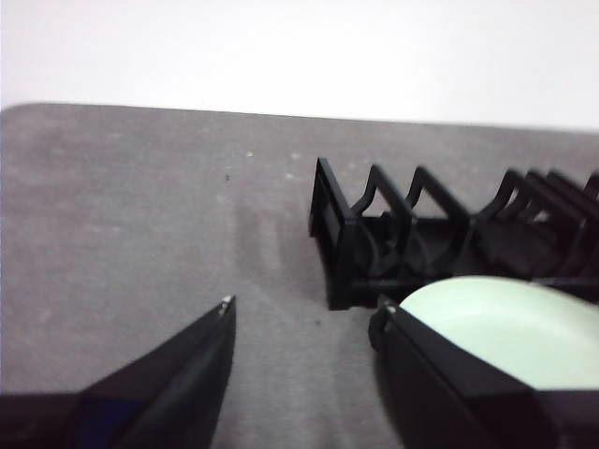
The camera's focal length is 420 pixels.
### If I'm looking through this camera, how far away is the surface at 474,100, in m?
It's roughly 0.822m from the lens.

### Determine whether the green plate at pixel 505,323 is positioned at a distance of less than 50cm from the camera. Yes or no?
Yes

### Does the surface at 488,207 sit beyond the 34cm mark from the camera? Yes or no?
Yes

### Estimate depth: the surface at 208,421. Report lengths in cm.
The surface at 208,421 sits about 10.3cm away.

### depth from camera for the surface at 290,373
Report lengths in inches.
The surface at 290,373 sits about 10.7in away.

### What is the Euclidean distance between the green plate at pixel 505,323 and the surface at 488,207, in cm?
roughly 14.9cm

